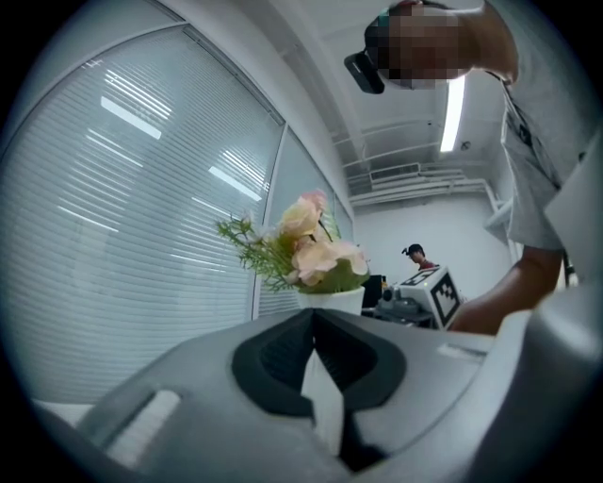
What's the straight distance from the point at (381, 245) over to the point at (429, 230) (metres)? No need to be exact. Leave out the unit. 1.1
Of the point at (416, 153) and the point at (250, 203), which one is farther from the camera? point at (416, 153)
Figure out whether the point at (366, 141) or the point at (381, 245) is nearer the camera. point at (366, 141)
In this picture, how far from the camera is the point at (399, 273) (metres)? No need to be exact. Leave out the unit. 2.4
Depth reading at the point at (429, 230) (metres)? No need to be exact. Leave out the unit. 2.4
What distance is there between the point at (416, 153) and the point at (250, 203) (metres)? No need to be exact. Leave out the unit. 3.3
